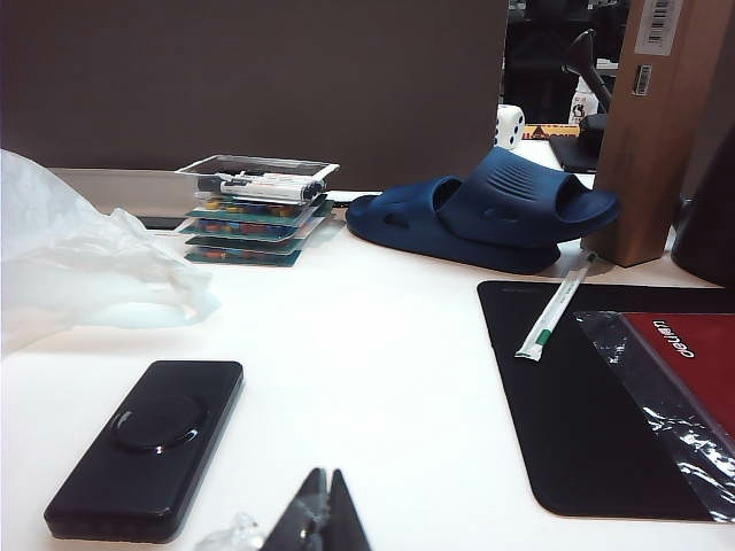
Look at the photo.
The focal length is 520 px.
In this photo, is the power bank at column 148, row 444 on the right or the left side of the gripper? left
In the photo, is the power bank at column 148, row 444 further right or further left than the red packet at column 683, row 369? left
